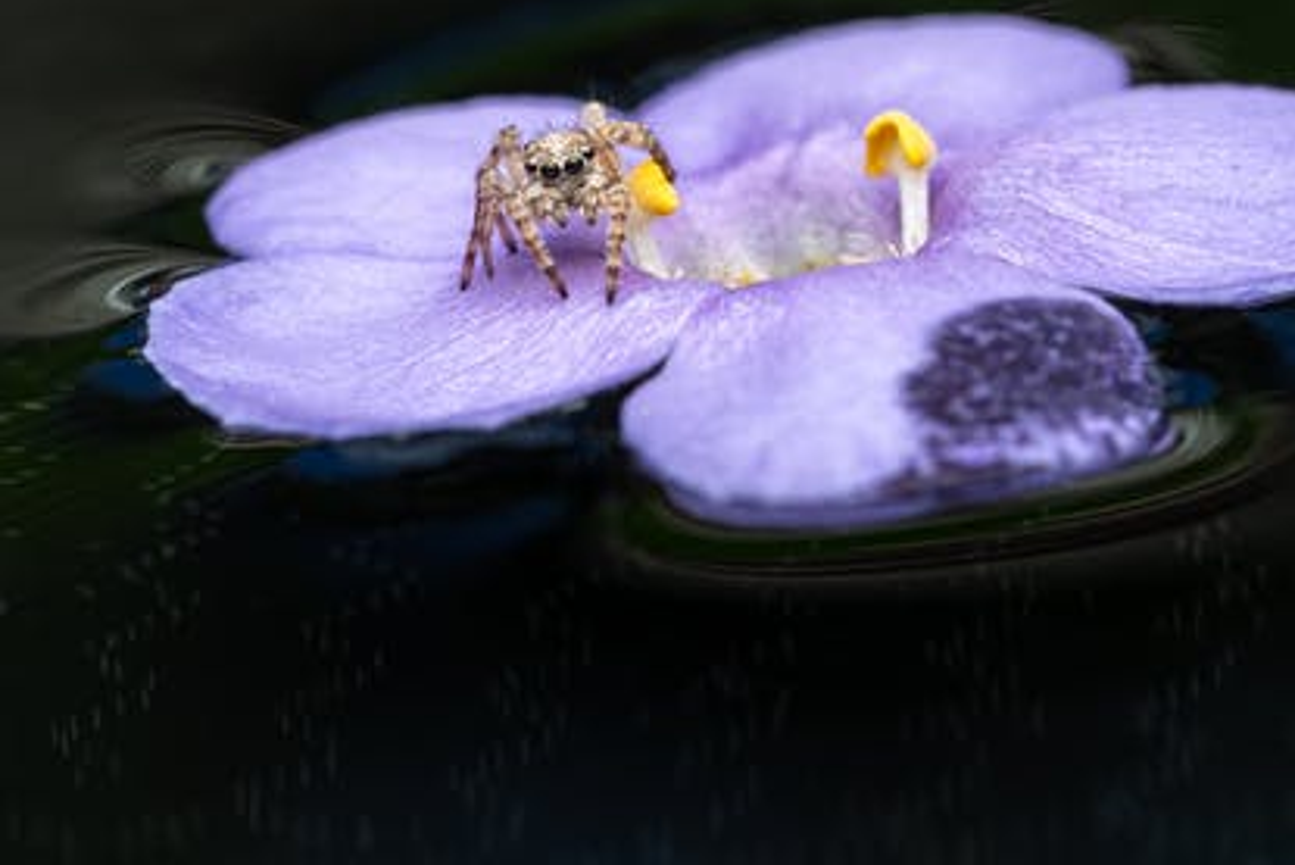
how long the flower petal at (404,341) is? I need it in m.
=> 0.012
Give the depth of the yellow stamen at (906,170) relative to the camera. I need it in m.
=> 0.096
